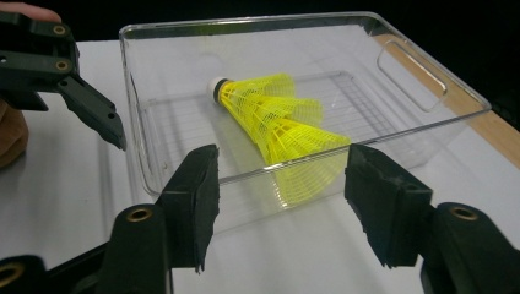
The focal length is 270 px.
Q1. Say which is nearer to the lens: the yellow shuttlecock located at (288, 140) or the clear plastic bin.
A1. the yellow shuttlecock

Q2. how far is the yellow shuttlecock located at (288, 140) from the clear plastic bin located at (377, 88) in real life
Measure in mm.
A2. 196 mm

